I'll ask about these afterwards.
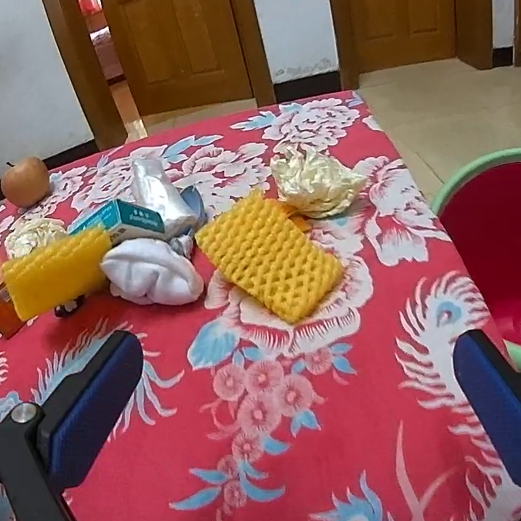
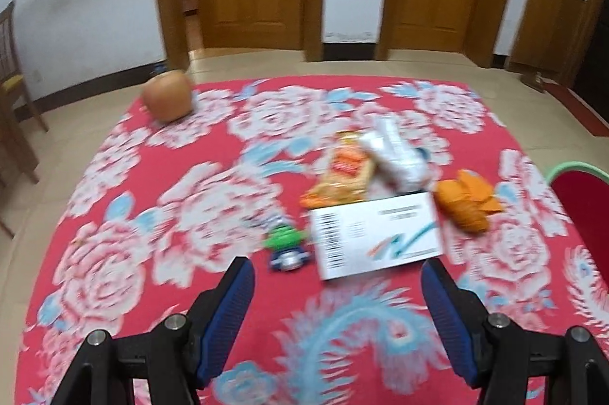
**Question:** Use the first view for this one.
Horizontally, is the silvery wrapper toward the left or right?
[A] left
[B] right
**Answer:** A

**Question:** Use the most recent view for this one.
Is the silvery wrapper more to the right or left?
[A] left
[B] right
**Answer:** B

